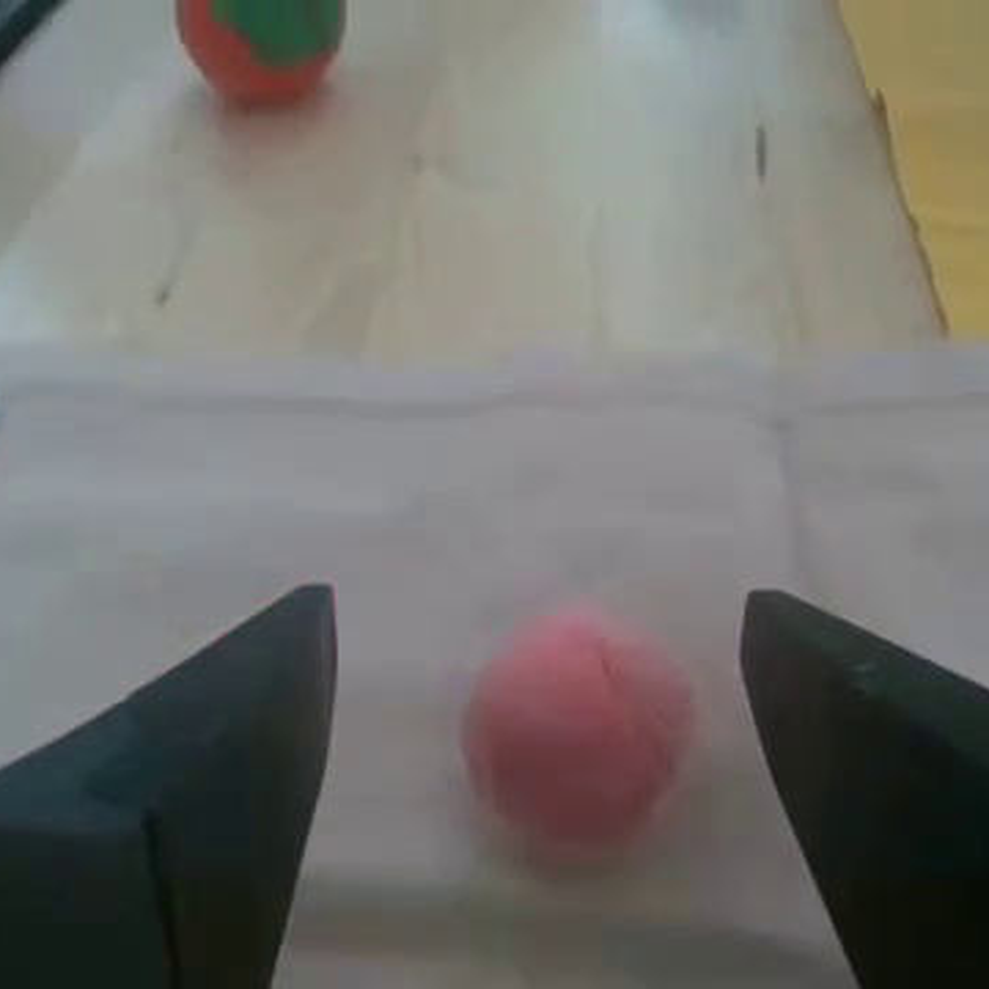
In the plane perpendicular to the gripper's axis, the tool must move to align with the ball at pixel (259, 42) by 6.5cm left and 8.3cm up.
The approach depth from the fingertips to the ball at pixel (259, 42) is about 16.1cm.
